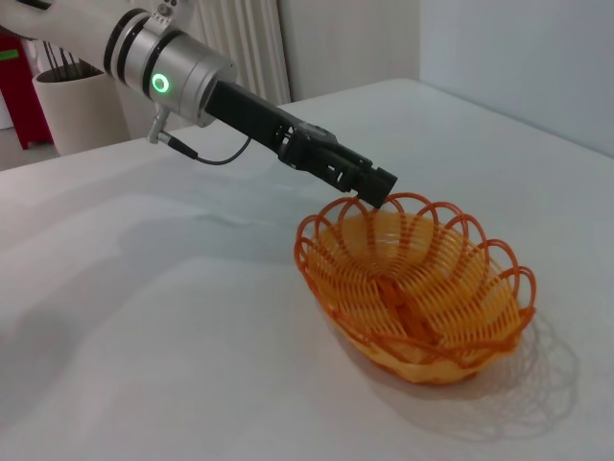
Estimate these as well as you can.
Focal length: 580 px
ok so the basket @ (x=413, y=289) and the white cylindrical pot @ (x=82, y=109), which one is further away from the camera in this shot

white cylindrical pot

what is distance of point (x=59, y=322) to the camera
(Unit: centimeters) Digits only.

43.2

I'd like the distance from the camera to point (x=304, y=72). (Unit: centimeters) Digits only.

217.6

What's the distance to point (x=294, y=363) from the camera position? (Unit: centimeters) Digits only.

36.4

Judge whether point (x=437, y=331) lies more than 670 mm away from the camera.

No.

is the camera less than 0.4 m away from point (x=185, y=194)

No.

